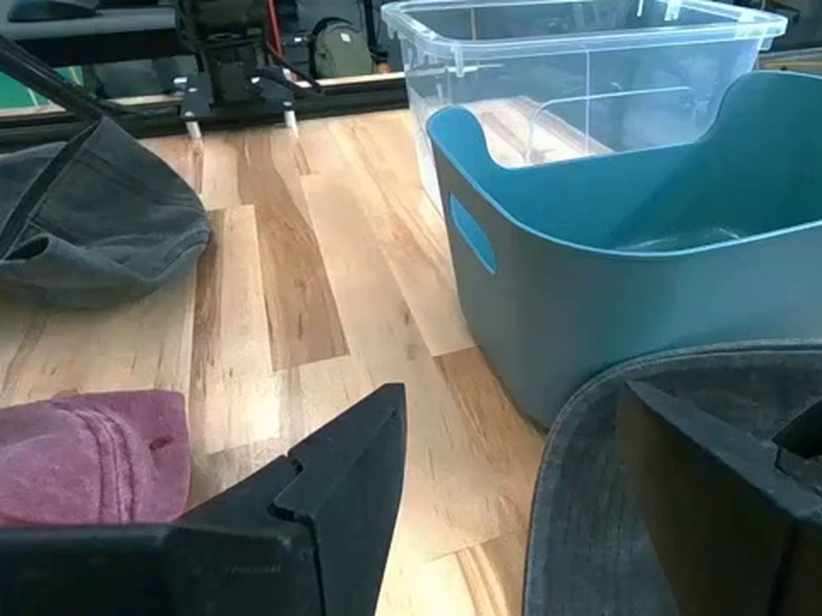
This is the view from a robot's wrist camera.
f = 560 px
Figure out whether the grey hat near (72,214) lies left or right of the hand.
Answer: Left!
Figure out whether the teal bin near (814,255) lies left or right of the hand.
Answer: Right!
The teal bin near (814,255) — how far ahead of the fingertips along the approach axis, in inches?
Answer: Around 4.3in forward.
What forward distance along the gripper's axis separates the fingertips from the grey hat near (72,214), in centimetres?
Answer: 32.1cm or so.
